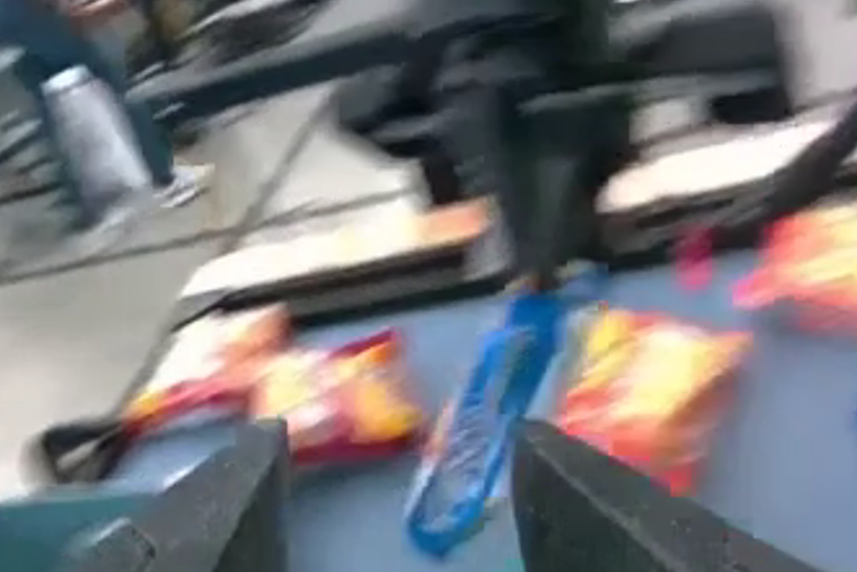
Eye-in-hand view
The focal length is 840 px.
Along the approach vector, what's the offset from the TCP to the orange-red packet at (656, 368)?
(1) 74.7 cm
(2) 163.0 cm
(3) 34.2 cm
3
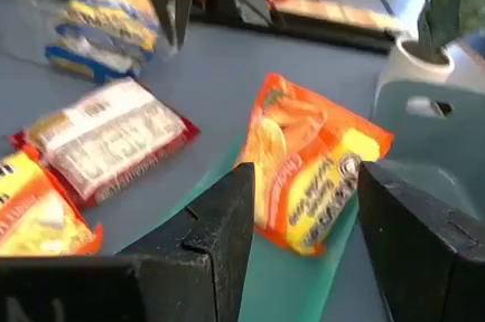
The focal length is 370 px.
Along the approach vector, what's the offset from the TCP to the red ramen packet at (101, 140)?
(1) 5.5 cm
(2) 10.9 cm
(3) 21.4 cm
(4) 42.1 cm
3
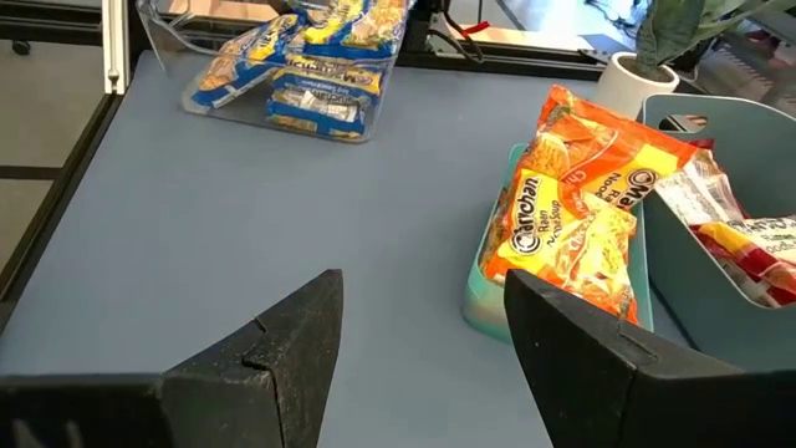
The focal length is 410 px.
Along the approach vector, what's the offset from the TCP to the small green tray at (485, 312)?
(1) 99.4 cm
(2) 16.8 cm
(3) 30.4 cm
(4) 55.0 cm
2
